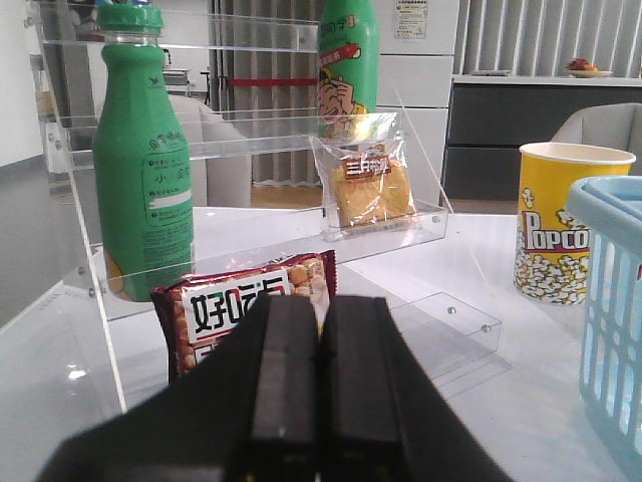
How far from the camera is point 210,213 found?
0.908 metres

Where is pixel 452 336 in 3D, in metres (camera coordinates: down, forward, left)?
(0.123, 0.515, -0.137)

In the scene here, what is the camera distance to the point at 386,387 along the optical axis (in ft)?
0.263

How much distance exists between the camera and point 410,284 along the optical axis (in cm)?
63.6

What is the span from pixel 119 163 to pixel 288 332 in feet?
0.906

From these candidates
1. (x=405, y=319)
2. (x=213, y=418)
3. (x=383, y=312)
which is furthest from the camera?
(x=405, y=319)

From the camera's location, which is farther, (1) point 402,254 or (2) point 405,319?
(1) point 402,254

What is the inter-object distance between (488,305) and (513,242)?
0.245 metres

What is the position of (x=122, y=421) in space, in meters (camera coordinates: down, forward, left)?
(0.027, 0.066, 0.027)

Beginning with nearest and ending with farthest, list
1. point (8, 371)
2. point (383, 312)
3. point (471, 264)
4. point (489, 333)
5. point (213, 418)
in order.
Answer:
point (213, 418) → point (383, 312) → point (8, 371) → point (489, 333) → point (471, 264)

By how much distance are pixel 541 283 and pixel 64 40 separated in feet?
1.828

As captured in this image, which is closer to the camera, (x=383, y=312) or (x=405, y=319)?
(x=383, y=312)

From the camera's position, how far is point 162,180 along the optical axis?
34.2 cm

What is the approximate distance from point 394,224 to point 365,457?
422mm

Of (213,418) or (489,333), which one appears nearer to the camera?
(213,418)

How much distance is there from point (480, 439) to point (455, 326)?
16.5 cm

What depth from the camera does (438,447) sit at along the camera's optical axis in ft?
0.223

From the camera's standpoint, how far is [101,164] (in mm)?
339

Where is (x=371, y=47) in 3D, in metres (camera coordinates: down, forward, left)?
(-0.172, 0.498, -0.050)

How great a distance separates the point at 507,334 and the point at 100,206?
1.357ft

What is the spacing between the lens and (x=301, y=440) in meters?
0.070

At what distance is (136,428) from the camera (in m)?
0.065

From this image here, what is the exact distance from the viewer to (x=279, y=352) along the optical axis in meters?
0.089
